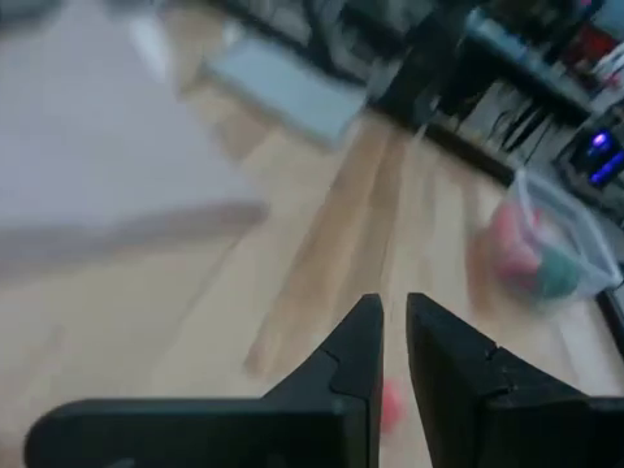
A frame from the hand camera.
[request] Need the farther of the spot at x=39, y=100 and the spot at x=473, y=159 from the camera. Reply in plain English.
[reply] Ranking the spot at x=39, y=100 and the spot at x=473, y=159 by depth, the farther comes out as the spot at x=473, y=159.
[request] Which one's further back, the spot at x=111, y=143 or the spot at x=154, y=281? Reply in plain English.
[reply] Between the spot at x=111, y=143 and the spot at x=154, y=281, the one lying at greater depth is the spot at x=111, y=143.
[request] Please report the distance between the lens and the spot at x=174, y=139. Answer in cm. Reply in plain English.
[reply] The range from the camera to the spot at x=174, y=139 is 37.3 centimetres.
